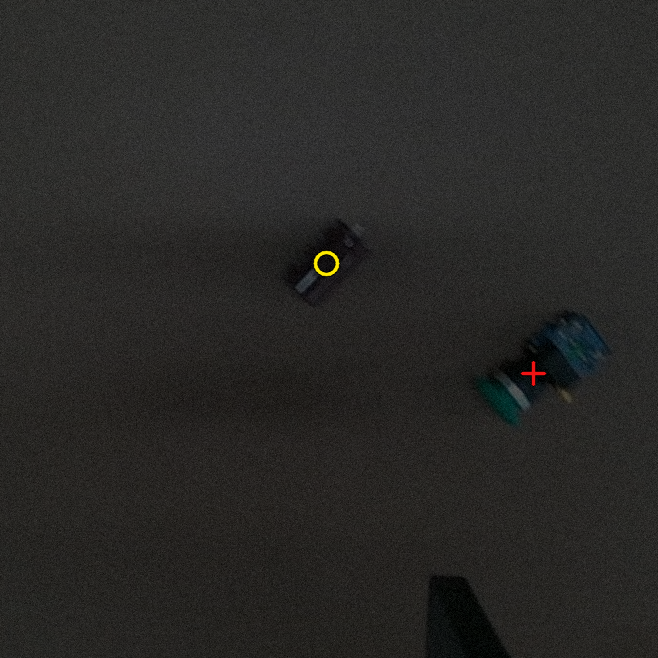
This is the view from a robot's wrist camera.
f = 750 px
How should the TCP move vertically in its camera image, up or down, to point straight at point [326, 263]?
Up
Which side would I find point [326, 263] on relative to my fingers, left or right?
Right
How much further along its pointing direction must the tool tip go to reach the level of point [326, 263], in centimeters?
Approximately 30.0cm
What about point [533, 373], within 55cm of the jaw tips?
Yes
